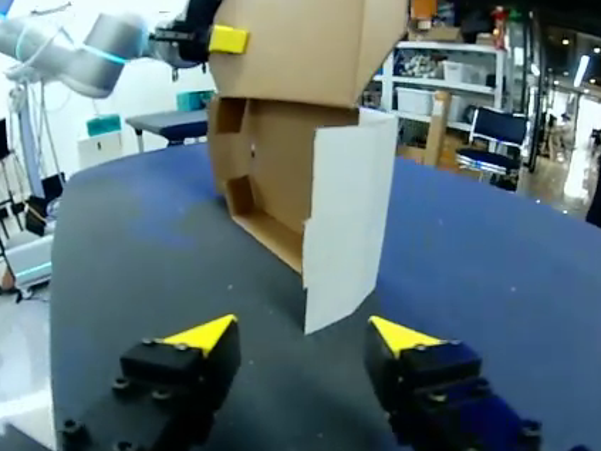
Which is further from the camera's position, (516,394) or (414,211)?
(414,211)

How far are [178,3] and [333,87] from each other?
3.45 meters

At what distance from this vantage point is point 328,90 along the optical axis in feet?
0.55

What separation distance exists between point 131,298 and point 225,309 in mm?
85

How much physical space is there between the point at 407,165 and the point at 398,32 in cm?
51.6

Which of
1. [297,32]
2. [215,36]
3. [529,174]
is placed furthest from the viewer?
[529,174]

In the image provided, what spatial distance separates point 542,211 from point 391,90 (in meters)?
2.69

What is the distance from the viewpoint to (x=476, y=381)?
2.64 inches

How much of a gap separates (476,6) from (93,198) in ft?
9.31

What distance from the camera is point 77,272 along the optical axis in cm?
23.7

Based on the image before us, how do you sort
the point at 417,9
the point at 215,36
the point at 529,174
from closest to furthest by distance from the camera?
the point at 215,36, the point at 417,9, the point at 529,174

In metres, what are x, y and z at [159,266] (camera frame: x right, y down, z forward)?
(-0.134, 0.041, 0.260)

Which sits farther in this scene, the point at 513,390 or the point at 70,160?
the point at 70,160

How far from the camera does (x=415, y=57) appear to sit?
2392 millimetres

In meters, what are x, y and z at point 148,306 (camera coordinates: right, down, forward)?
(-0.121, 0.066, 0.210)

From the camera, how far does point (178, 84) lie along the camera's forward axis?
269.9 cm

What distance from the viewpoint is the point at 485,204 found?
413 millimetres

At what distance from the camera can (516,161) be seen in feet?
4.17

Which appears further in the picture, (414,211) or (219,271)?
(414,211)

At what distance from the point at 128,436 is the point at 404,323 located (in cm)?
19.6

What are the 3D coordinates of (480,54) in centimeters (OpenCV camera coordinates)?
(158.5, -145.4, 192.5)

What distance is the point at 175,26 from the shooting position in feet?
0.85

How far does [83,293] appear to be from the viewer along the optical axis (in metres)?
0.21
